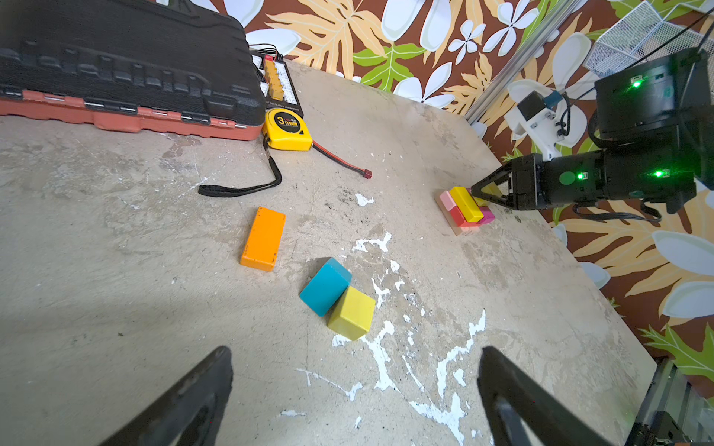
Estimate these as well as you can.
With pixel rows counted downward from the top edge, which has the smaller row number, the yellow cube at pixel (350, 319) or the yellow brick at pixel (462, 197)?
the yellow brick

If the gripper were lined up over the yellow brick at pixel (462, 197) but meant to reach the yellow cube at pixel (350, 319), which way should it shift in the image, left or right?
left

Suppose the yellow brick at pixel (462, 197) gets carried past the yellow cube at pixel (350, 319) to its far side. Would it go left or right across the image?
left

